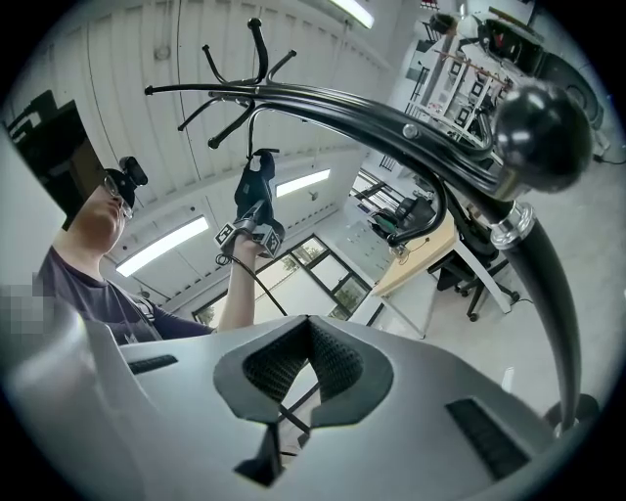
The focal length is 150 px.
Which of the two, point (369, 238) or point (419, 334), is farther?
point (369, 238)

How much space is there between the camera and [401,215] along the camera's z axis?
1.829 meters

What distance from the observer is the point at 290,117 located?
1605 millimetres

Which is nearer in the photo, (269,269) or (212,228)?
(212,228)

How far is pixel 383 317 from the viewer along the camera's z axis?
2493 mm

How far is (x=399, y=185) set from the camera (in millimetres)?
6176

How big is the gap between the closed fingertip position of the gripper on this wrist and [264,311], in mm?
3130

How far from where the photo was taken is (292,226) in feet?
12.180

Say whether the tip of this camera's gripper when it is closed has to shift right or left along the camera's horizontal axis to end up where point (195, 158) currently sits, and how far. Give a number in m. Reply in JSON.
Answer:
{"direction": "left", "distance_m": 1.206}

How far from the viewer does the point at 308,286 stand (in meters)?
3.301

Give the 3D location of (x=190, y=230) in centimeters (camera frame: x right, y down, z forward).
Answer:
(-134.9, -16.8, 139.8)

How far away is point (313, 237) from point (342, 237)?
955mm

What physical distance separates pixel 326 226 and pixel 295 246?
1040mm

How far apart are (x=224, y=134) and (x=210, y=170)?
5.627 feet

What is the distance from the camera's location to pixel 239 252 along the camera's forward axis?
32.2 centimetres

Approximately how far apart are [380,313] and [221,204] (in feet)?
11.552

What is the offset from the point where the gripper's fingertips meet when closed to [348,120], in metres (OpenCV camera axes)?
(0.050, -0.192, 0.027)

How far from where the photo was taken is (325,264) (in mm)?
3677

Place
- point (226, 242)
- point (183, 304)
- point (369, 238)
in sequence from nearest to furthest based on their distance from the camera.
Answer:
point (226, 242), point (183, 304), point (369, 238)

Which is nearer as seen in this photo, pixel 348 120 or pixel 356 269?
pixel 348 120

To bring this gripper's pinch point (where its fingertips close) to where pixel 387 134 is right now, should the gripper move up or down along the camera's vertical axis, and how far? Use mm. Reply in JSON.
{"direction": "up", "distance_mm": 160}

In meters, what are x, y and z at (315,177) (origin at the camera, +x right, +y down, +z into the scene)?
(0.091, -1.136, 2.348)

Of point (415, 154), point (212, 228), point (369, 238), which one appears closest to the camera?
point (415, 154)

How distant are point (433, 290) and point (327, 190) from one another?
304.6cm

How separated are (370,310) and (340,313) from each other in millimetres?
644

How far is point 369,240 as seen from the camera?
3.386 metres

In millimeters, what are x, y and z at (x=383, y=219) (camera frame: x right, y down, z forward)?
(2097, -731, 3909)
